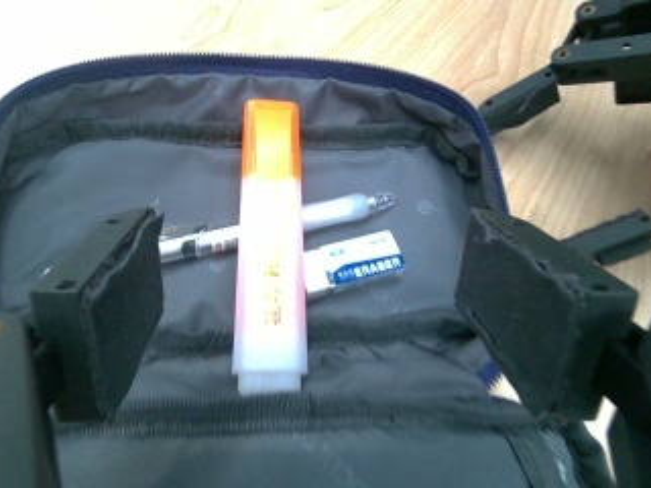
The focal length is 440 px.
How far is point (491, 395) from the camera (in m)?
0.148
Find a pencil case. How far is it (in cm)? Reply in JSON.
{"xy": [106, 139], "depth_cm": 19.3}
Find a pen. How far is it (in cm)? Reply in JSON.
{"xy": [352, 208], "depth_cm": 19.0}
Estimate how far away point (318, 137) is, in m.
0.209
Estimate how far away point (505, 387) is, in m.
0.176
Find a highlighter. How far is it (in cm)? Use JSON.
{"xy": [269, 350], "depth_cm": 15.0}
